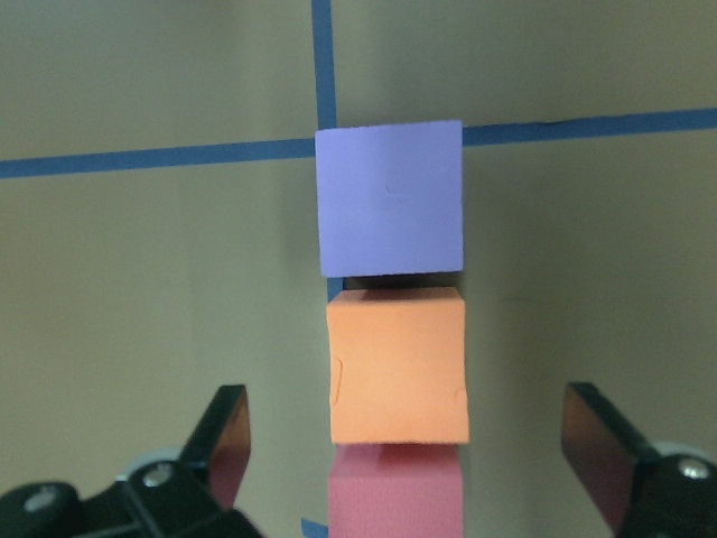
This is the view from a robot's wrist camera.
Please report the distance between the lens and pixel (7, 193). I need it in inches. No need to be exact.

Approximately 11 in

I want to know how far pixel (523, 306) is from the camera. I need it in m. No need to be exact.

Approximately 0.27 m

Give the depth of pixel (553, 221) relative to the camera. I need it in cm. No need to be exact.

Approximately 27 cm

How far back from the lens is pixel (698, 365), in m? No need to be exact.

Approximately 0.27 m

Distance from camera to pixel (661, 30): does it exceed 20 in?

No

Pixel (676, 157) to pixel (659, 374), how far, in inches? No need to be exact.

Approximately 4 in

